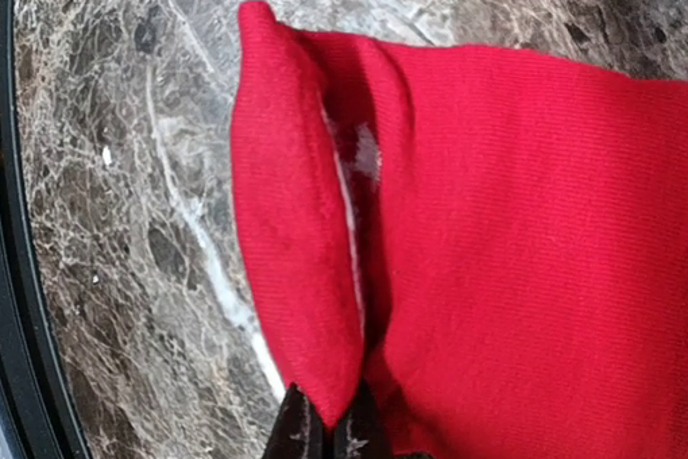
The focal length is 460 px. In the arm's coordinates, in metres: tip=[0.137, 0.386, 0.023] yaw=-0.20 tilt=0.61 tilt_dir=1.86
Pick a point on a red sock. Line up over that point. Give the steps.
Red sock: at (560, 218)
Going straight down, the gripper lands at: (351, 381)
Gap right in the picture ~ 0.038 m
Gap up in the picture ~ 0.034 m
Picture right, in the arm's axes = (cos(yaw), sin(yaw)) = (cos(-0.20), sin(-0.20)) = (0.980, -0.199)
Picture up, in the arm's axes = (-sin(yaw), cos(yaw)) = (0.199, 0.980)
Move = gap right * picture right + gap up * picture up = 0.038 * (0.980, -0.199) + 0.034 * (0.199, 0.980) = (0.044, 0.026) m
Target = tip + move = (0.137, 0.386) + (0.044, 0.026) = (0.181, 0.412) m
Length of the move = sqrt(0.044**2 + 0.026**2) = 0.051 m
Lined up before the move (within 0.02 m)? 0.051 >= 0.02, so no
